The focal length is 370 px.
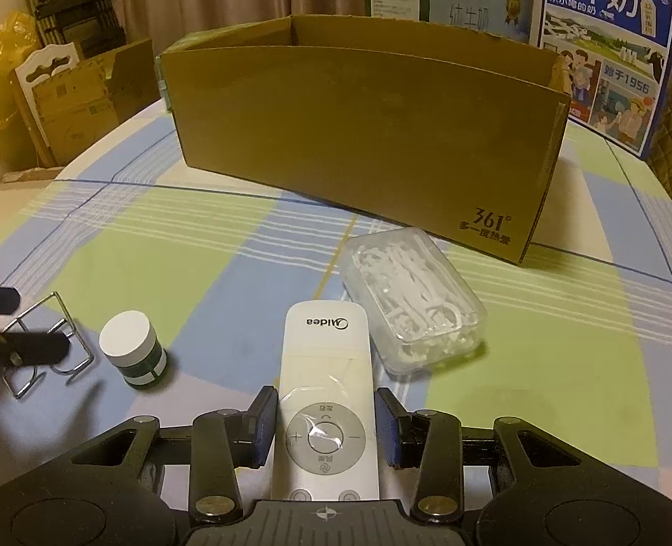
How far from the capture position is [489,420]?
0.17 metres

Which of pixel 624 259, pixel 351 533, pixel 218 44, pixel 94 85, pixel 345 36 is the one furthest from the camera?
pixel 94 85

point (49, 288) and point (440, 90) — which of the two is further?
point (49, 288)

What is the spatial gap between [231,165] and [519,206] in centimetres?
25.0

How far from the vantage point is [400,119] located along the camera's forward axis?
0.744ft

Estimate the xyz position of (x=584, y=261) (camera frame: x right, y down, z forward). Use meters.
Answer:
(0.199, -0.013, 0.257)

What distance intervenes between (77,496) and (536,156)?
24.7 centimetres

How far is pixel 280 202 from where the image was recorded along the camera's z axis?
1.030 ft

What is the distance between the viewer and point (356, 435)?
0.13 meters

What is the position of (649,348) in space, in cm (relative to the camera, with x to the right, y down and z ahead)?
(21.9, 4.6, 19.3)

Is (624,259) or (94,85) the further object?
(94,85)

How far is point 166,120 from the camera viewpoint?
489 millimetres

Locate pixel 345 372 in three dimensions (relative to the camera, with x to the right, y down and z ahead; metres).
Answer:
(0.004, 0.039, 0.146)

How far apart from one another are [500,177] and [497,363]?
113 mm

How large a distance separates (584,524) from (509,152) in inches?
8.14

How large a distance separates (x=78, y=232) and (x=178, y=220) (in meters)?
0.11

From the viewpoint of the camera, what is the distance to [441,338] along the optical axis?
18.4 centimetres

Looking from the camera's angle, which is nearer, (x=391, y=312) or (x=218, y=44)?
(x=391, y=312)

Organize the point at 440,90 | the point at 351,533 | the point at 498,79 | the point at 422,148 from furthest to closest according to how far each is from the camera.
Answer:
the point at 422,148 → the point at 440,90 → the point at 498,79 → the point at 351,533

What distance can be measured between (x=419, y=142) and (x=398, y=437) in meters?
0.19

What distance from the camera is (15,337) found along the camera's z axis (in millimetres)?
129

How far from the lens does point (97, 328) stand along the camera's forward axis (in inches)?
8.50

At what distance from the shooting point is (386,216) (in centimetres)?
28.7
